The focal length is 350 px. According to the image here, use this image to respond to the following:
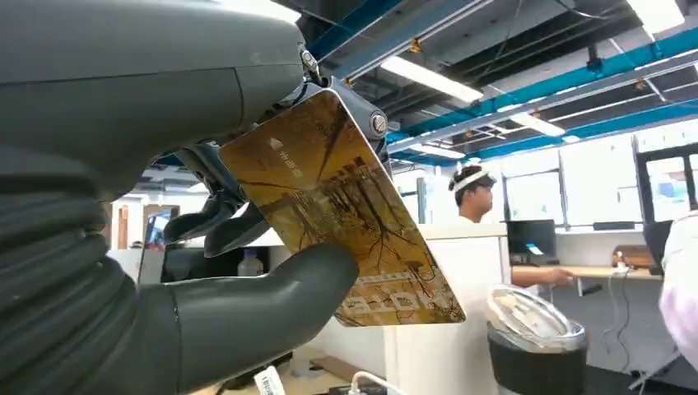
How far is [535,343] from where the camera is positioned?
325mm

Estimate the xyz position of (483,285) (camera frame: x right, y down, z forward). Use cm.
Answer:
(15.0, 10.0, 40.8)

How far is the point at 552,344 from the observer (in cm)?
32.0

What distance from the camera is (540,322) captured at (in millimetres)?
353

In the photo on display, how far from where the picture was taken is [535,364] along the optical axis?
0.319 metres

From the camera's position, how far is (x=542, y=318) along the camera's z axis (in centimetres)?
35.6

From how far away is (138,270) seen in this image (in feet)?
4.441

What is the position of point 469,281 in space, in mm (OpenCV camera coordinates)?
(129, 92, 396)

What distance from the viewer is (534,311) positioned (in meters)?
0.365

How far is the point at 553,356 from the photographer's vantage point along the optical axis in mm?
316

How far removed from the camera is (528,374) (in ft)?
1.055
